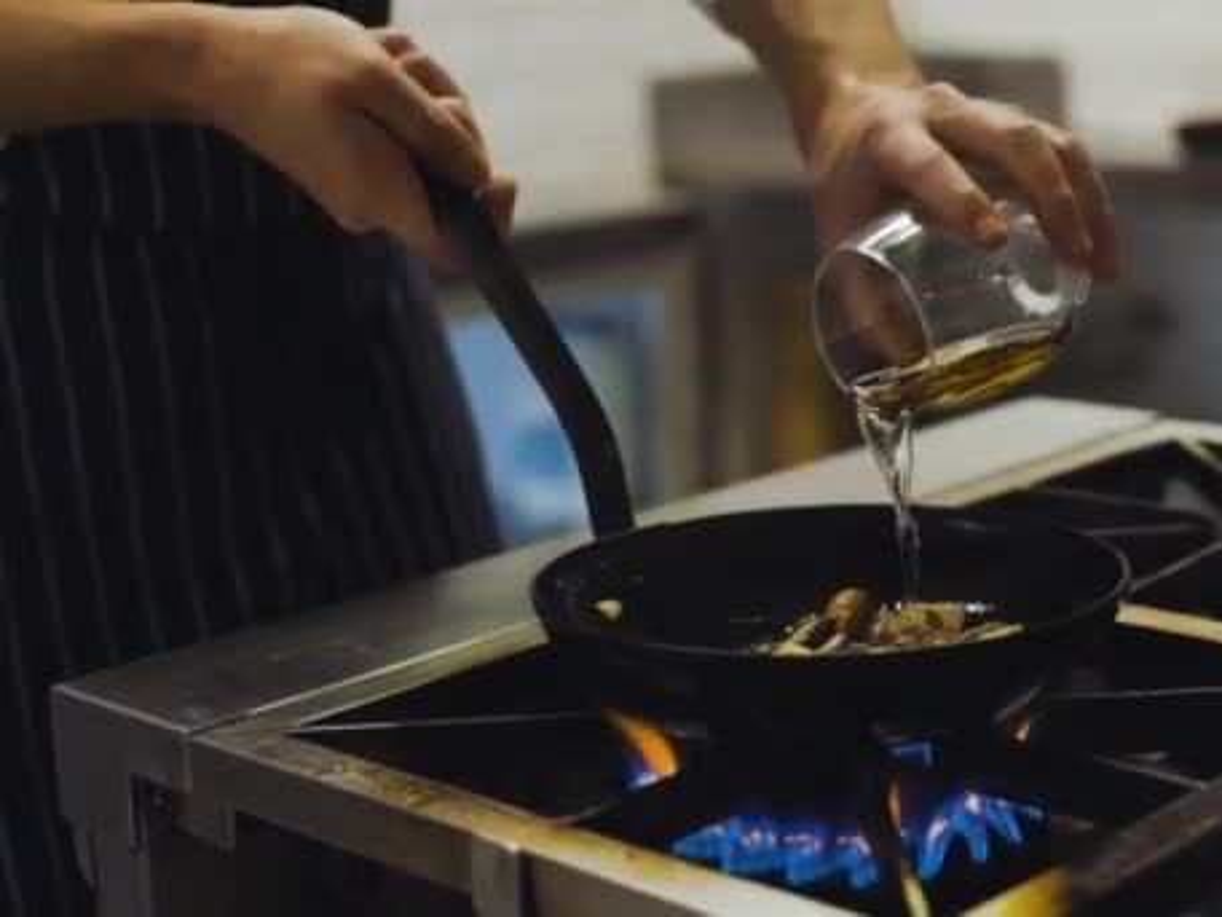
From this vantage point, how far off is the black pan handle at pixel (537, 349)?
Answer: 165 cm.
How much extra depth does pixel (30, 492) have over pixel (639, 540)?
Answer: 27 cm.
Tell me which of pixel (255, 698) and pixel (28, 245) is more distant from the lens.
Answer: Pixel (28, 245).
